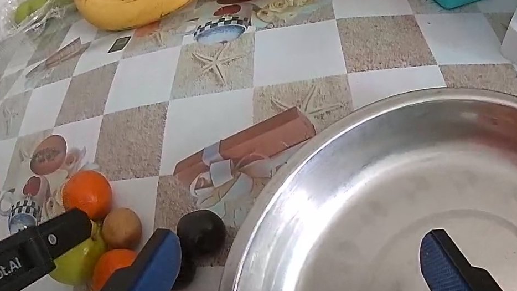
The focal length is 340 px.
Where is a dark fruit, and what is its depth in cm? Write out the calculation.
Pixel: (199, 229)
Edge pixels: (194, 211), (209, 255)
Size in the image = √((209 - 194)² + (255 - 211)²) = 46 px
Real size ≈ 2.4 cm
Depth = focal length × real size / size in the image = 340 × 2.4 / 46 = 17.7 cm
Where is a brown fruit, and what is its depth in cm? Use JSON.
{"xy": [122, 226], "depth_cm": 17.6}
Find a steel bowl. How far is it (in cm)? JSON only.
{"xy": [322, 279], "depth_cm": 16.2}
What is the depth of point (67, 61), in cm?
30.5
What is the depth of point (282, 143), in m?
0.209
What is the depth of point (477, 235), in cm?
16.0
